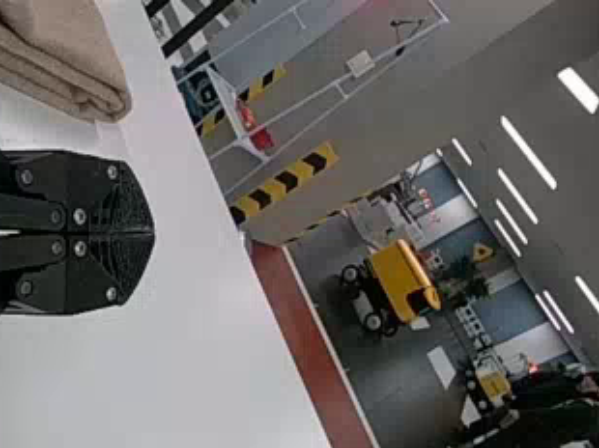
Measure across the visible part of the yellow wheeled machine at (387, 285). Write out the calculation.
Actual span ≈ 70.0 cm
Edges: (372, 256), (406, 321)
Apparent span = sqrt((406 - 372)^2 + (321 - 256)^2) = 73 px
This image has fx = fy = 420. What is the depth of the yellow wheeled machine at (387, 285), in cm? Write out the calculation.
Distance from the camera = focal length * actual span / apparent span = 420 * 70.0 / 73 = 402.7 cm
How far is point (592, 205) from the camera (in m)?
4.937
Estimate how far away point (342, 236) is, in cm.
560.1
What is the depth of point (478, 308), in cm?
1173.3
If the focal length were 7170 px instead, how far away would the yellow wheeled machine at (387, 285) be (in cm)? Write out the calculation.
Distance from the camera = focal length * actual span / apparent span = 7170 * 70.0 / 73 = 6875.3 cm
